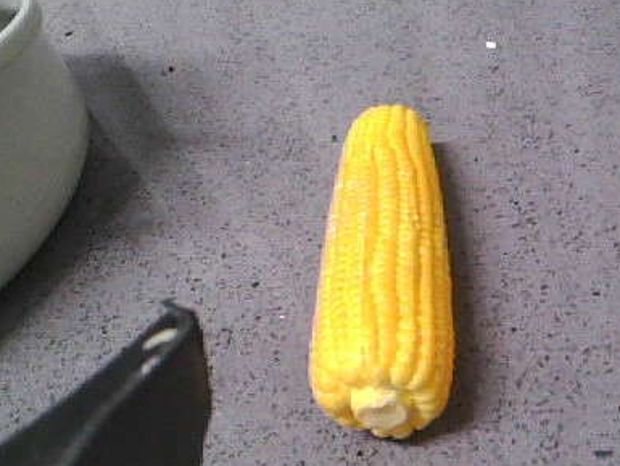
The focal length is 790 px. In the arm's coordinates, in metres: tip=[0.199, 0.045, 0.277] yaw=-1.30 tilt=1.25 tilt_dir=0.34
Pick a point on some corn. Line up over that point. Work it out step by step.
Corn: at (382, 355)
Where the gripper would land: below the picture
Offset right in the picture ≈ -0.037 m
Offset up in the picture ≈ 0.087 m
Picture right, in the arm's axes = (cos(yaw), sin(yaw)) = (cos(-1.30), sin(-1.30)) = (0.267, -0.964)
Picture up, in the arm's axes = (-sin(yaw), cos(yaw)) = (0.964, 0.267)
Move = offset right × picture right + offset up × picture up = -0.037 × (0.267, -0.964) + 0.087 × (0.964, 0.267) = (0.074, 0.059) m
New position = tip + move = (0.199, 0.045) + (0.074, 0.059) = (0.273, 0.104) m
Length of the move = √(0.074² + 0.059²) = 0.095 m
Lined up already (within 0.02 m)? 0.095 ≥ 0.02, so no
